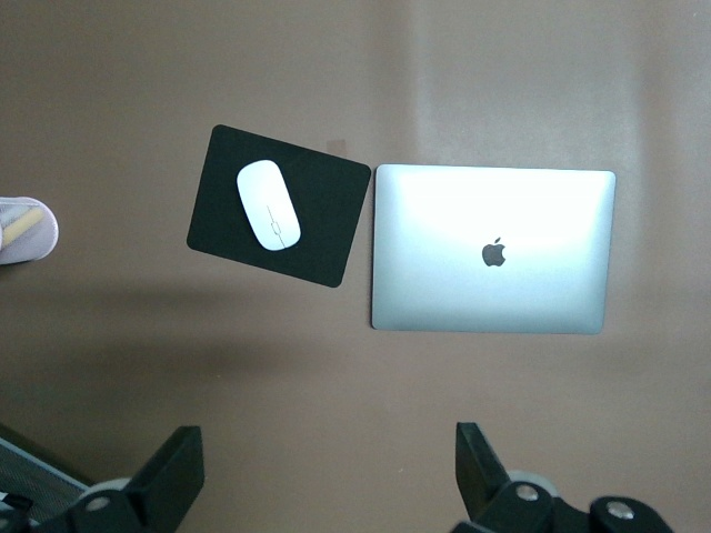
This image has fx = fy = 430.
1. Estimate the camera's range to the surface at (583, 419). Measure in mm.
~580mm
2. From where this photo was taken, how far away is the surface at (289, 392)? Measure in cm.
~57.6cm
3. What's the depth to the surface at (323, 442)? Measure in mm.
~585mm
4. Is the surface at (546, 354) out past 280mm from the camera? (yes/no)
yes
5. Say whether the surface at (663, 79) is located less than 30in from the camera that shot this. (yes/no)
yes
